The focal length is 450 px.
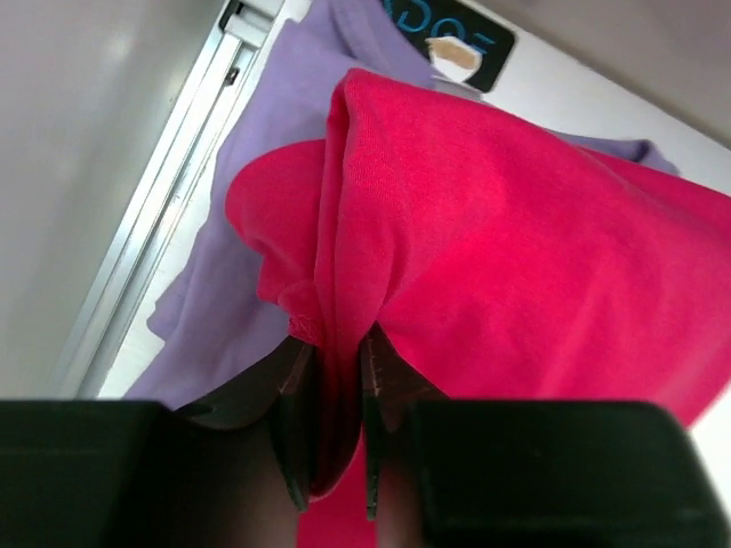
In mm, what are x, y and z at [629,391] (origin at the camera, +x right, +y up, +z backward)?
(116, -48, -189)

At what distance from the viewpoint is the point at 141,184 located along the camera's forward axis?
10.08 inches

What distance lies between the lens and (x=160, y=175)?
25.2 cm

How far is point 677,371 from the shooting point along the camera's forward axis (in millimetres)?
190

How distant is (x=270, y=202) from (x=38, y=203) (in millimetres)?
163

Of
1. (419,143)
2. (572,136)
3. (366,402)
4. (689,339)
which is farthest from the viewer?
(572,136)

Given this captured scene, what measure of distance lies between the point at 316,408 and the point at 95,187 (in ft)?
0.684

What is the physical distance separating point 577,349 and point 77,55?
0.274m

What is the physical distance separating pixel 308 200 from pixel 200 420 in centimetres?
9.7

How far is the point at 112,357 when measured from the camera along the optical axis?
0.243m

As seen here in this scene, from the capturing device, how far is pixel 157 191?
9.85 inches

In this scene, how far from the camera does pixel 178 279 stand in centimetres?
21.3

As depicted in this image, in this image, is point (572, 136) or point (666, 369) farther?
point (572, 136)

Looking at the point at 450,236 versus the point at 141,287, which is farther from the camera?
the point at 141,287

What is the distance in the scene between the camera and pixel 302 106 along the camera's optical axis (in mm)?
197

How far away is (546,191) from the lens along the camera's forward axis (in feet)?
0.547

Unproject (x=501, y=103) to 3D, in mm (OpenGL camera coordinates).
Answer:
(75, 90, -230)
